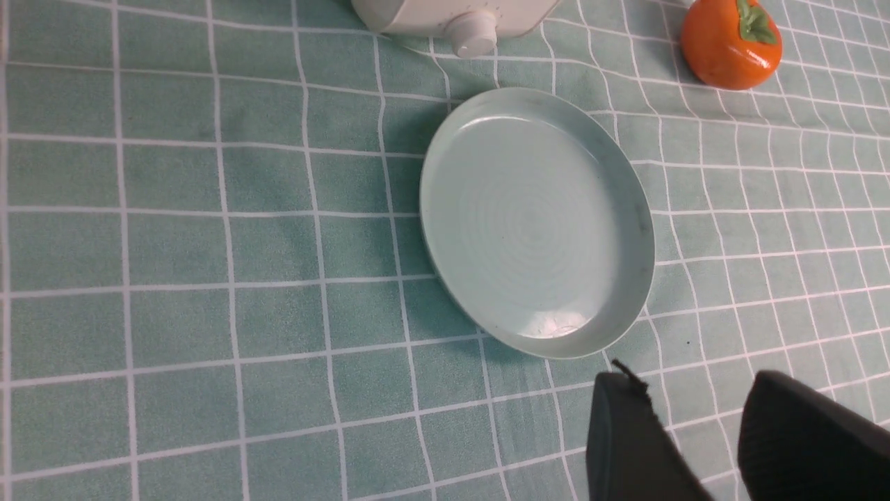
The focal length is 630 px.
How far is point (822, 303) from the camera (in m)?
0.594
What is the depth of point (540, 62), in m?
0.478
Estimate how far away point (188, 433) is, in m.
0.296
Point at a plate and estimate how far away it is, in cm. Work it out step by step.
Location: (535, 223)
Endpoints: (456, 108), (617, 340)
Size in the image = √((617 − 456)² + (340 − 108)²) = 282 px
Physical size ≈ 19.0 cm
Depth = focal length × physical size ÷ size in the image = 630 × 19.0 ÷ 282 = 42.4 cm
